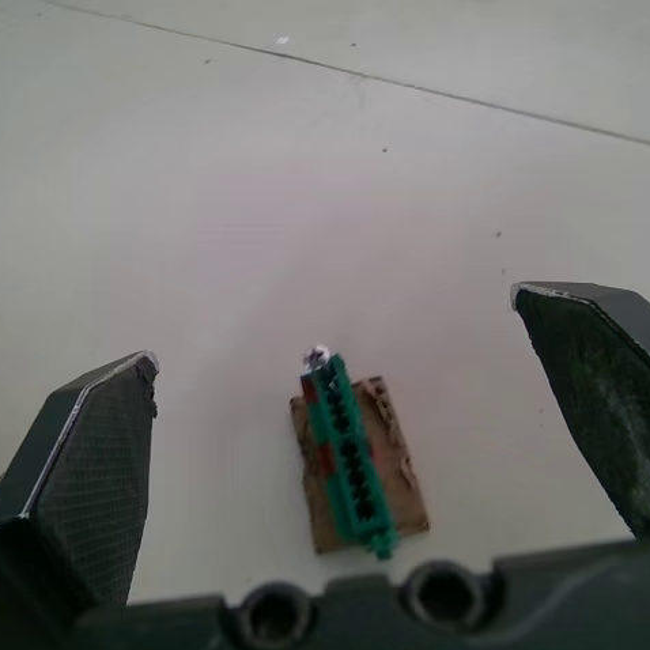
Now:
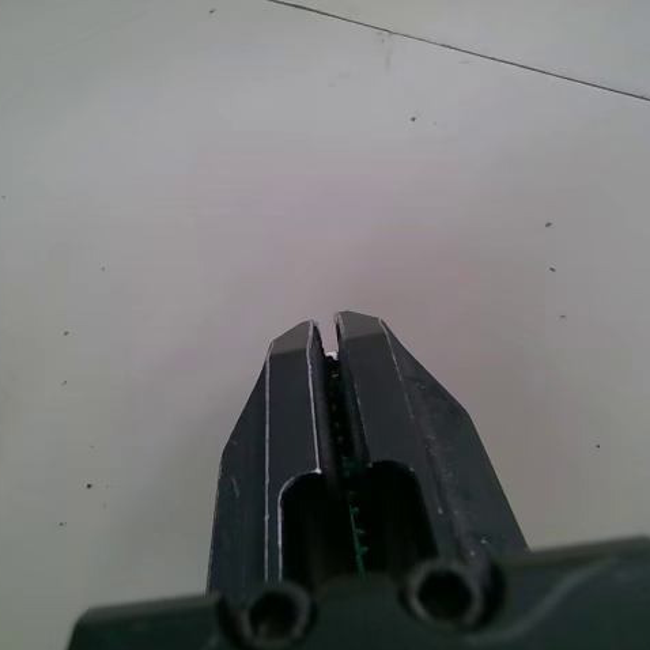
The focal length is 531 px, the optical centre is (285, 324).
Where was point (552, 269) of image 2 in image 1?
[500, 274]
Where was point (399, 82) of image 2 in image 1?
[371, 119]
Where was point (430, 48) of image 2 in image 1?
[397, 88]
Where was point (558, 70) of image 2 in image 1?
[506, 104]
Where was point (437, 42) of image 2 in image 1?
[403, 83]
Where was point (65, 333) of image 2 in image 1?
[94, 343]
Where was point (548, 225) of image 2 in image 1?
[497, 237]
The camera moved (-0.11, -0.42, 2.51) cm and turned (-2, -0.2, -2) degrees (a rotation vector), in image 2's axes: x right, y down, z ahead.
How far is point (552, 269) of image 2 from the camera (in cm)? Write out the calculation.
Same point in image 1: (500, 274)
Lens distortion: small
With the camera's turn undone = (500, 274) rotated by (2, 0.2, 2) degrees = (505, 263)
Disparity in x = 505 − 552 = -47 px
Pixels from centre = 505 − 285 = 220 px
Depth = (focal length × move right − pixels from centre × move ahead) ÷ disparity = (531 × (-0.11) − 220 × 2.51) ÷ (-47) = (-58.41 − 552.2) ÷ (-47) = -610.61 ÷ (-47) = 13.0 cm
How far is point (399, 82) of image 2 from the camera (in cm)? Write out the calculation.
Same point in image 1: (371, 119)
Lens distortion: small
With the camera's turn undone = (371, 119) rotated by (2, 0.2, 2) degrees = (382, 101)
Disparity in y = 101 − 82 = 19 px
Pixels from centre = 101 − 324 = -223 px
Depth = (focal length × move down − pixels from centre × move ahead) ÷ disparity = (531 × (-0.42) − (-223) × 2.51) ÷ 19 = (-223.02 − (-559.73)) ÷ 19 = 336.71 ÷ 19 = 17.7 cm
